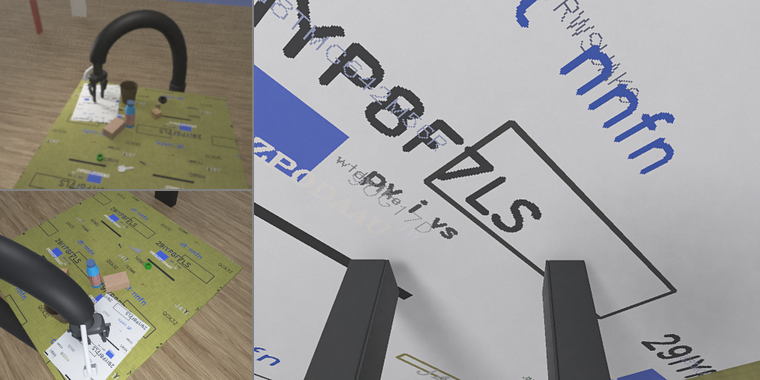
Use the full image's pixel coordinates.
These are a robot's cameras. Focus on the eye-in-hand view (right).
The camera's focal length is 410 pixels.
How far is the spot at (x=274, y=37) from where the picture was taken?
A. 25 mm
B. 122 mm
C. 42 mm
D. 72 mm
D. 72 mm
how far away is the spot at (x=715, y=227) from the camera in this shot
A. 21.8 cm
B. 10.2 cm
B. 10.2 cm
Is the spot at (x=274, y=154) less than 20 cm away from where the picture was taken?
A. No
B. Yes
B. Yes
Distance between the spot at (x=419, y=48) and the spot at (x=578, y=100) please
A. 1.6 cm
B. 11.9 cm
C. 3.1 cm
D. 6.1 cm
C. 3.1 cm
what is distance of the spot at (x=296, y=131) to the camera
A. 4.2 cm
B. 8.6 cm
B. 8.6 cm
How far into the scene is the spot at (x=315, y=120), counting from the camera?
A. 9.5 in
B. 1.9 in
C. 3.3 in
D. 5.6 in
C. 3.3 in
